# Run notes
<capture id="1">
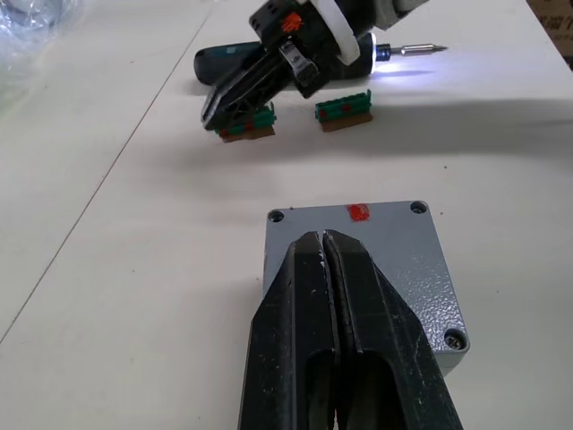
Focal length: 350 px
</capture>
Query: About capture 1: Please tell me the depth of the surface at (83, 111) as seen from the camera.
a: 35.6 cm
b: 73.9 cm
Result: a
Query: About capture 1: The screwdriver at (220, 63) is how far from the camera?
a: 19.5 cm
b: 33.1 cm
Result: b
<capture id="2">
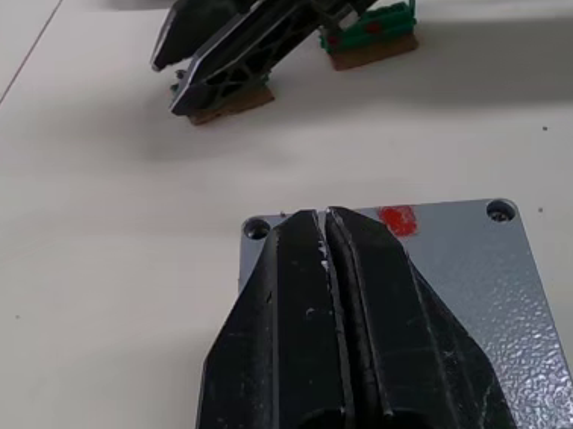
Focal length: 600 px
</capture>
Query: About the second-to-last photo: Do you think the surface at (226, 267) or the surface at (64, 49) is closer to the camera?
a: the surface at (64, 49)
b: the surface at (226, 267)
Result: b
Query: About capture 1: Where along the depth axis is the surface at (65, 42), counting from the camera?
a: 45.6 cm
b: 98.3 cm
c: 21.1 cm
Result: a
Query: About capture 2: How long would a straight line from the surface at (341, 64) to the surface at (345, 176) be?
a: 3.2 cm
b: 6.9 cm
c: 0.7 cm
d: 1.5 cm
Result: b
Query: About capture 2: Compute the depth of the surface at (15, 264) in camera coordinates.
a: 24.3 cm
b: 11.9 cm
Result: a
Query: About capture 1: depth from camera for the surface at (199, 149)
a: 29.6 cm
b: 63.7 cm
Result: a
